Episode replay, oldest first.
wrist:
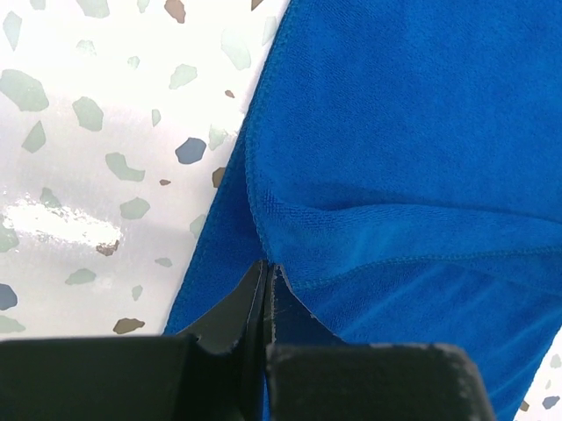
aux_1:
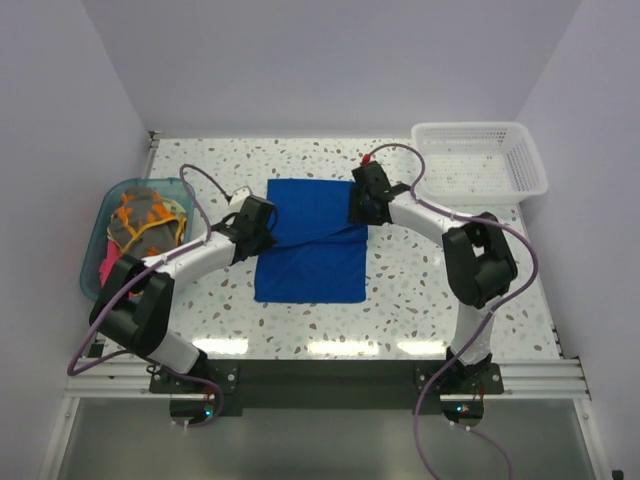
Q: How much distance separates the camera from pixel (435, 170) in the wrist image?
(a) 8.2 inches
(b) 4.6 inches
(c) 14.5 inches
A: (a) 8.2 inches
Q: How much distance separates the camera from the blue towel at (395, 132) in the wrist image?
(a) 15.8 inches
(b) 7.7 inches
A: (b) 7.7 inches
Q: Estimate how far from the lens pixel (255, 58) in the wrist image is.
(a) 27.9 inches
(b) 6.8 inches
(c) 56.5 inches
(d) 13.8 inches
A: (b) 6.8 inches
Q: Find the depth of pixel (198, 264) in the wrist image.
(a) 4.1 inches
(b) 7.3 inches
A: (b) 7.3 inches
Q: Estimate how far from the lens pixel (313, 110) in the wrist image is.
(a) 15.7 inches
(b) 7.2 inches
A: (b) 7.2 inches
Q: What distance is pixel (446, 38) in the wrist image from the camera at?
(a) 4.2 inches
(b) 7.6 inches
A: (b) 7.6 inches
